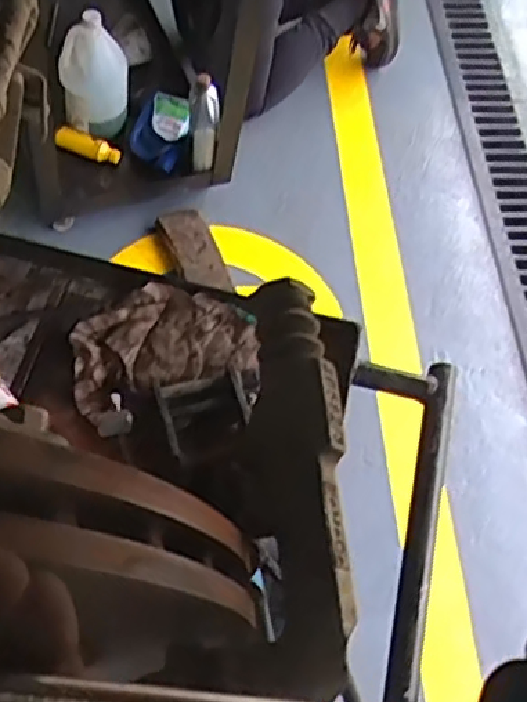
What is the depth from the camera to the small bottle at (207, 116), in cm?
169.4
